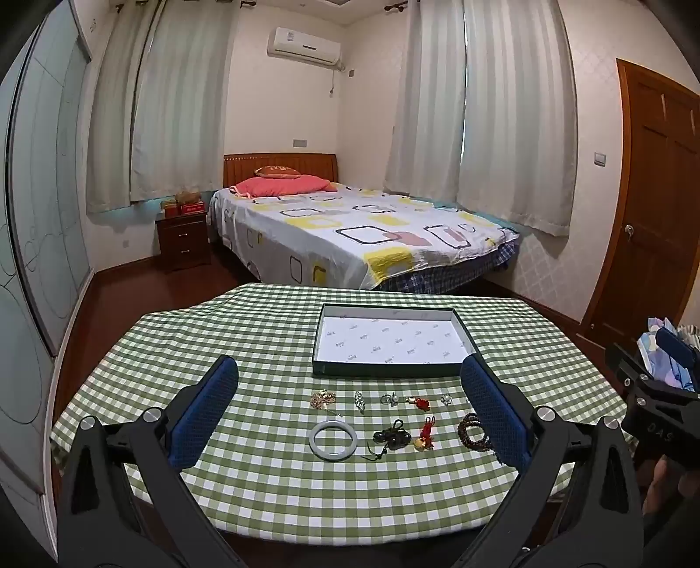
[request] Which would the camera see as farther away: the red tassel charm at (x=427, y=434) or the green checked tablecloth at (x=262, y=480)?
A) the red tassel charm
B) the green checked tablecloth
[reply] A
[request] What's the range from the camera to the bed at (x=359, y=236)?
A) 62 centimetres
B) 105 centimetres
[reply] B
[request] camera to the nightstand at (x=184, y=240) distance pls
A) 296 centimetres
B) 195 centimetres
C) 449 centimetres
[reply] B
